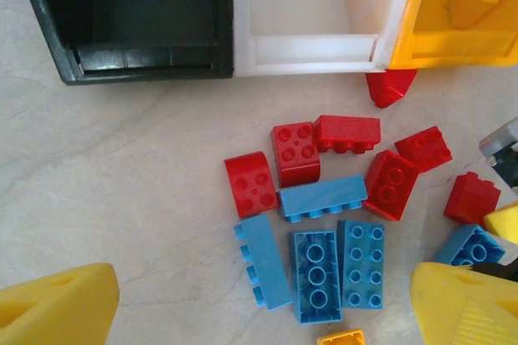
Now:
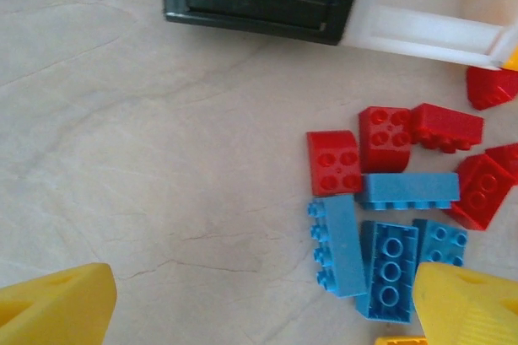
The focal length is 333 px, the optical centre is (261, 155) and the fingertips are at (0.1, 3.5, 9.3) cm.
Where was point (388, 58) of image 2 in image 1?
[289, 77]
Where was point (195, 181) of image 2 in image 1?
[126, 226]
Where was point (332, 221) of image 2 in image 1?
[250, 241]
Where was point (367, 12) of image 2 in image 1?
[247, 45]
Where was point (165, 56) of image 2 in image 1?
[79, 114]
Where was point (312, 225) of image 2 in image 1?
[241, 245]
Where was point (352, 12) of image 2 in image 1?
[234, 47]
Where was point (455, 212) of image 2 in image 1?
[368, 209]
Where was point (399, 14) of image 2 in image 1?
[278, 41]
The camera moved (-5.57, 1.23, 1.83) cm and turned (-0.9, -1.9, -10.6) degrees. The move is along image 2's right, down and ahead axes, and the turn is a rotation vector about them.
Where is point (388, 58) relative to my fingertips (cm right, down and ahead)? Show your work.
Match in image 1: (289, 77)
Lens distortion: small
Corrected for the turn = (289, 77) rotated by (0.9, 1.9, 10.6) degrees = (315, 79)
Shift in x = 315 - 388 = -73 px
Pixels from centre = 315 - 261 = 54 px
Depth = (focal length * move right - pixels from centre * move ahead) / shift = (333 * (-5.57) - 54 * 1.83) / (-73) = (-1854.81 - 98.82) / (-73) = -1953.63 / (-73) = 26.8 cm
Right of the camera = (x - centre x) * depth / focal length = (388 - 261) * 26.8 / 333 = 10.2 cm
Down from the camera = (y - centre y) * depth / focal length = (58 - 155) * 26.8 / 333 = -7.8 cm
From the fingertips = (right, down, depth) - fingertips = (10.2, -7.8, 26.8) - (0.1, 3.5, 9.3) = (10.1, -11.3, 17.5) cm
Is that point where the fingertips would close? no
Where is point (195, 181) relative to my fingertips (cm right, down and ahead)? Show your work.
Match in image 1: (126, 226)
Lens distortion: small
Corrected for the turn = (126, 226) rotated by (0.9, 1.9, 10.6) degrees = (129, 195)
Shift in x = 129 - 195 = -66 px
Pixels from centre = 129 - 261 = -132 px
Depth = (focal length * move right - pixels from centre * move ahead) / shift = (333 * (-5.57) - (-132) * 1.83) / (-66) = (-1854.81 - (-241.56)) / (-66) = -1613.25 / (-66) = 24.4 cm
Right of the camera = (x - centre x) * depth / focal length = (195 - 261) * 24.4 / 333 = -4.8 cm
Down from the camera = (y - centre y) * depth / focal length = (181 - 155) * 24.4 / 333 = 1.9 cm
From the fingertips = (right, down, depth) - fingertips = (-4.8, 1.9, 24.4) - (0.1, 3.5, 9.3) = (-4.9, -1.6, 15.1) cm
Is that point where the fingertips would close? no
